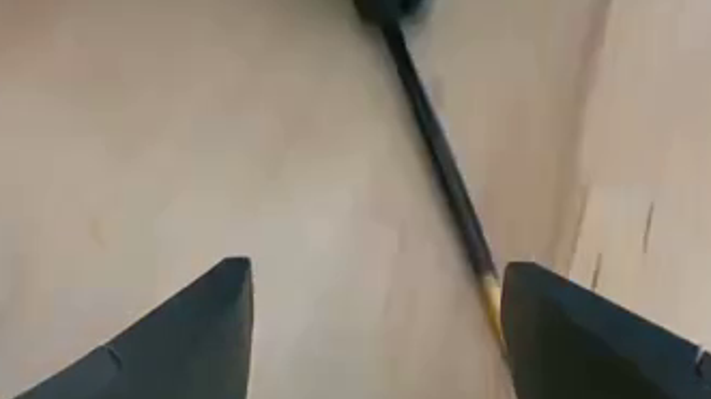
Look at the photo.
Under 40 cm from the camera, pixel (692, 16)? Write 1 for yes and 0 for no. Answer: 1
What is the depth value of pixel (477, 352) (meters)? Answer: 0.144 m
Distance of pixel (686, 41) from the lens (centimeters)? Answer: 21.2 cm
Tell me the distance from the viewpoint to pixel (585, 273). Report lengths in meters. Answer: 0.161 m
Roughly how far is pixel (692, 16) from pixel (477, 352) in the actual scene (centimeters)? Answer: 14.1 cm
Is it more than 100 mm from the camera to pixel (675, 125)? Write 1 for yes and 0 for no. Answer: 1
